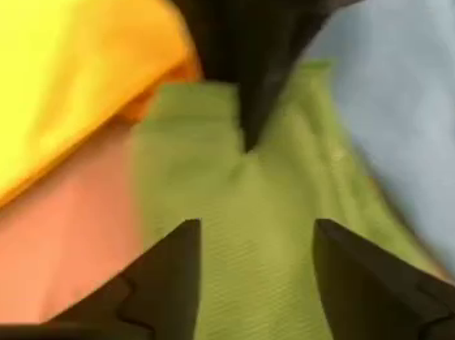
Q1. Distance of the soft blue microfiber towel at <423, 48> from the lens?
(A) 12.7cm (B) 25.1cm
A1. (B)

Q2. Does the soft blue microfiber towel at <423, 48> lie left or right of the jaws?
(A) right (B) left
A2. (A)

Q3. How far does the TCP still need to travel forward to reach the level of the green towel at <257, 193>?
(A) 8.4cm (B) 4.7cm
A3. (A)

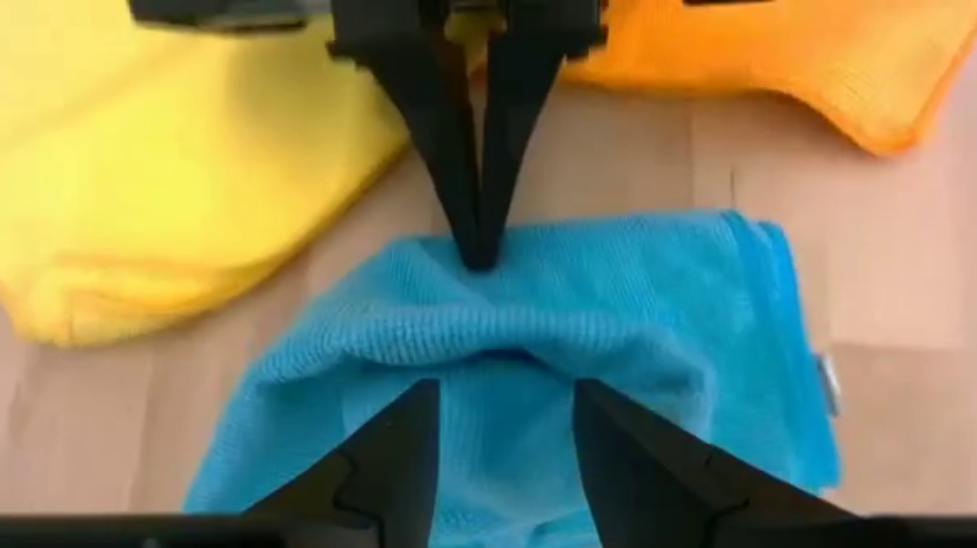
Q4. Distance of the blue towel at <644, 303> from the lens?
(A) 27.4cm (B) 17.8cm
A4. (B)

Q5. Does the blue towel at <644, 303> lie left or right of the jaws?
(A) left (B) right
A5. (B)

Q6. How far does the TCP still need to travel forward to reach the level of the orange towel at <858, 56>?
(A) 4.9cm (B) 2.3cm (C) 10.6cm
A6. (C)

